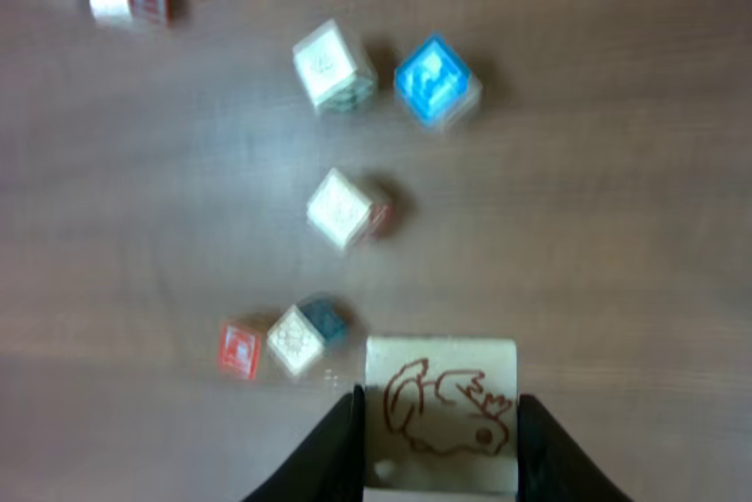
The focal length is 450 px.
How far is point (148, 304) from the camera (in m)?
0.341
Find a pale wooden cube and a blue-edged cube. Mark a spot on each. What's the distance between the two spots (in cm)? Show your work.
Pale wooden cube: pixel (336, 71), depth: about 24.0 cm
Blue-edged cube: pixel (437, 84), depth: about 22.7 cm
Gap across the image: about 5.6 cm
Depth gap = 24.0 - 22.7 = 1.3 cm
Total distance = sqrt(gap across the image^2 + depth gap^2) = sqrt(5.6^2 + 1.3^2) = 5.7 cm
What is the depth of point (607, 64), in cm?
23.2
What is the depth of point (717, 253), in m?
0.229
